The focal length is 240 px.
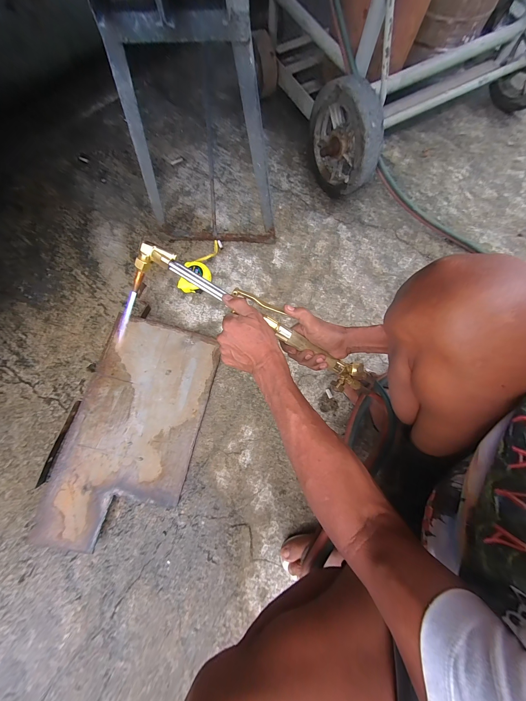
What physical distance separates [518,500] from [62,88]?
136.8 cm

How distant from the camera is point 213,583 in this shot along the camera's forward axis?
0.501 m

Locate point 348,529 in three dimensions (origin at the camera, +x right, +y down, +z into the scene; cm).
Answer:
(8.5, 17.8, 24.4)

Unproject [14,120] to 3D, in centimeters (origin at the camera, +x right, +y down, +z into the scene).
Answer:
(-77.8, -72.0, 76.5)

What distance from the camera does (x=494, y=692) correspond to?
0.397 feet

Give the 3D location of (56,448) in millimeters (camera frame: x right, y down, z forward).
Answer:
(-454, 215, 538)

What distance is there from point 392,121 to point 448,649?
0.948m

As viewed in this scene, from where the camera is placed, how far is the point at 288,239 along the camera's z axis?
2.287ft

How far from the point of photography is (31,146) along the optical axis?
74.6cm

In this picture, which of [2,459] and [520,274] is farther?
[2,459]

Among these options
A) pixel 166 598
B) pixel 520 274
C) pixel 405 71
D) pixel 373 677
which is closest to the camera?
pixel 520 274

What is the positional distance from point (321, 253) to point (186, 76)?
2.527ft

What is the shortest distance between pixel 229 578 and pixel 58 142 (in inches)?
49.94

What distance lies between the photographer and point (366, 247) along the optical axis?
0.686 m

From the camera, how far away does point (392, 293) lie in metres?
0.652

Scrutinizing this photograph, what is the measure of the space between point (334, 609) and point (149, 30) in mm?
720

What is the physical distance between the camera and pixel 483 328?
0.623ft

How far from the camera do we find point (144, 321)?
59.1 cm

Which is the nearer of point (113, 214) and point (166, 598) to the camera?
point (166, 598)

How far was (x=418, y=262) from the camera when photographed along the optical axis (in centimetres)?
67.2

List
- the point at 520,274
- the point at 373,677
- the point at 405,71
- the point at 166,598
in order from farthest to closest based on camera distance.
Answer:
the point at 405,71 → the point at 166,598 → the point at 373,677 → the point at 520,274

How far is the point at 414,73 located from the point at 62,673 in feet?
4.957

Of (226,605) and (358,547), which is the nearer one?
(358,547)
